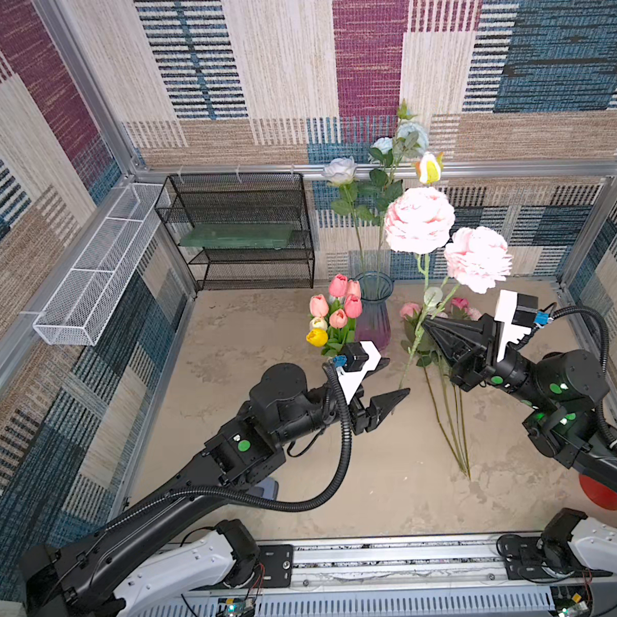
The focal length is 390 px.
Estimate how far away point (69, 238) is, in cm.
76.2
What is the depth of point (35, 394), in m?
0.675
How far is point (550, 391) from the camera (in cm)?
49.1
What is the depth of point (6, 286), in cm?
62.3
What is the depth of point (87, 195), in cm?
81.2
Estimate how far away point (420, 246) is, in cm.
42.3
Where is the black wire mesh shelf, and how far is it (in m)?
(231, 229), 1.077 m
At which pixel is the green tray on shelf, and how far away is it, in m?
(218, 235), 0.994 m
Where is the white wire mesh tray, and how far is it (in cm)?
(87, 301), 73.1 cm
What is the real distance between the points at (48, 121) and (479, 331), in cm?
84.2
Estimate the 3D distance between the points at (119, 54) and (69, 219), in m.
0.339
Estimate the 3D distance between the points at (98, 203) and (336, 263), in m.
0.620
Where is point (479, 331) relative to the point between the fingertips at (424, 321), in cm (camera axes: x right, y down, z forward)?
7.2, 1.3, -1.4
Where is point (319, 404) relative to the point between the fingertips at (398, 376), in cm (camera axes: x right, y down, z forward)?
-11.8, 2.9, -7.2
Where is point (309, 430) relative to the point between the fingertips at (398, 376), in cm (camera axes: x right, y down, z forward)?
-13.2, 6.5, -7.3
